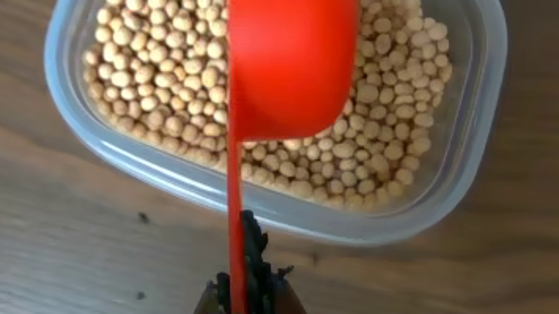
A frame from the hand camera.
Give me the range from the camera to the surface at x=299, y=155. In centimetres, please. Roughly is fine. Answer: 21 cm
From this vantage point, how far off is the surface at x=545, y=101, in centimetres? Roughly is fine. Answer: 27 cm
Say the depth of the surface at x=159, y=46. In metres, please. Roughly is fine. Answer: 0.19 m
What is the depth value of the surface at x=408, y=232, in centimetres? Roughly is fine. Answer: 18 cm
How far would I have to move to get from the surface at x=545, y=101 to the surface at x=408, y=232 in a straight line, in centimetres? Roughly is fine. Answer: 14 cm
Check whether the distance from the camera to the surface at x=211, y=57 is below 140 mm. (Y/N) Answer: N
